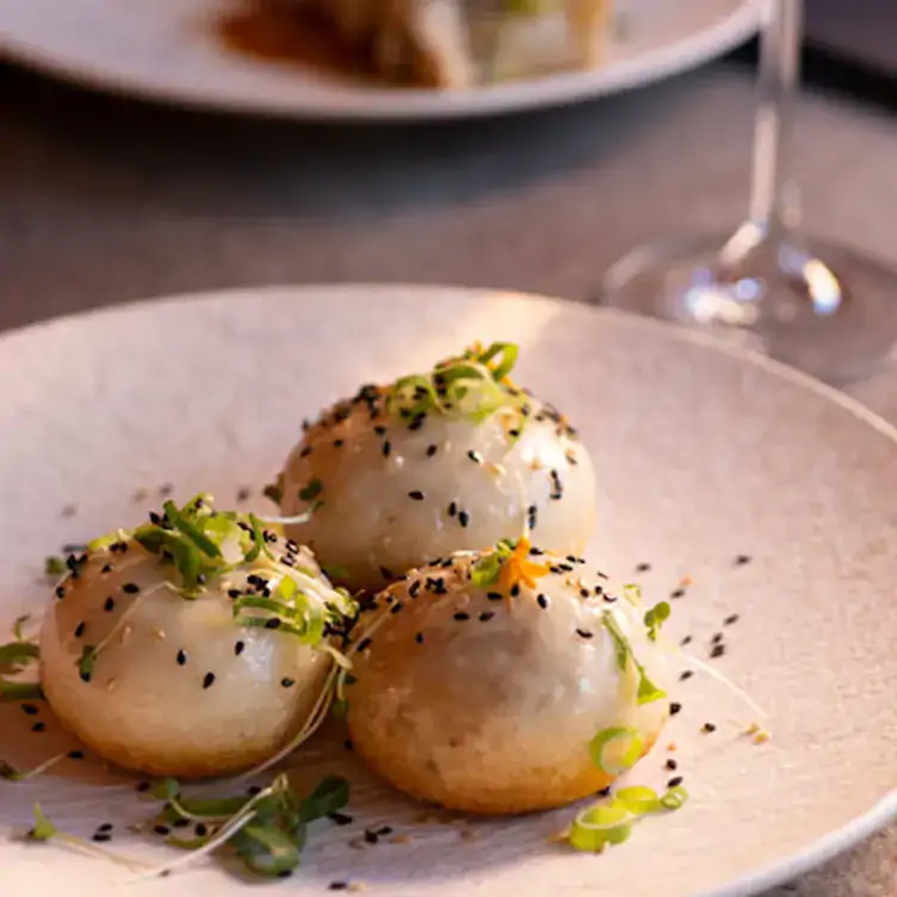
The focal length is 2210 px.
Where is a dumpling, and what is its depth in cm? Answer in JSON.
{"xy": [505, 682], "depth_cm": 36.9}
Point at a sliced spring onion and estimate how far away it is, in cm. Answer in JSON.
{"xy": [617, 749], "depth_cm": 37.4}
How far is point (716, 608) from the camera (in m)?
0.42
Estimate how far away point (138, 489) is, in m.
0.46
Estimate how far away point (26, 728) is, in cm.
39.0
